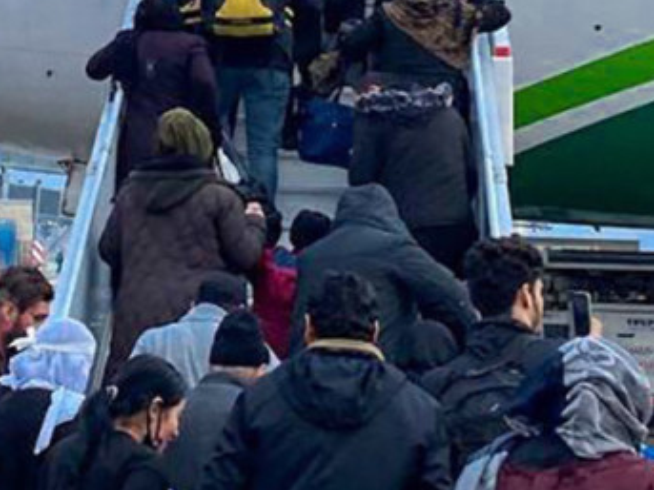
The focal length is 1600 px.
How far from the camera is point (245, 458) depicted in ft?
12.2

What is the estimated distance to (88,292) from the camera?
658 cm

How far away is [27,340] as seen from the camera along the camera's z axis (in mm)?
4811

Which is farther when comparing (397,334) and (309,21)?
(309,21)

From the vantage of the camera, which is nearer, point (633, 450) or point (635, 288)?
point (633, 450)

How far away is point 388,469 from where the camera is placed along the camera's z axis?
3.70m

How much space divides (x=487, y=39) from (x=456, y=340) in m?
2.59

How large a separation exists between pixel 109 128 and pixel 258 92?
68cm

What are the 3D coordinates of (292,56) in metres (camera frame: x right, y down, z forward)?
(-0.16, -0.88, 7.55)

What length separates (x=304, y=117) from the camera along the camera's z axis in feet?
25.3

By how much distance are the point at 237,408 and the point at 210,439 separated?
0.19 m

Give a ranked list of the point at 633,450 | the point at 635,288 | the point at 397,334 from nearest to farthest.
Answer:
the point at 633,450
the point at 397,334
the point at 635,288

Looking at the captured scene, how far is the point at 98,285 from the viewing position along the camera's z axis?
6.73 meters

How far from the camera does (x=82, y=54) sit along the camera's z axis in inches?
405

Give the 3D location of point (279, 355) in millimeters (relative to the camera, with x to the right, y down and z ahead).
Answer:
(-180, 412, 6024)

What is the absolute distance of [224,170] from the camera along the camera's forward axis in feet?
24.7

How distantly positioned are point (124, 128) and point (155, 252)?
1619mm

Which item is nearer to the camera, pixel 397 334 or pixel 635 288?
pixel 397 334

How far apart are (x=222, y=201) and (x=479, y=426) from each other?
5.27 feet

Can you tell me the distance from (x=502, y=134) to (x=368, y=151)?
0.81 meters

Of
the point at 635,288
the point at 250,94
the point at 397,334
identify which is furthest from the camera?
the point at 635,288

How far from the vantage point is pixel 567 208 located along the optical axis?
11863 mm

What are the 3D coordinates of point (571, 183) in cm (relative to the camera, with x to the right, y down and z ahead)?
(159, -41, 1115)
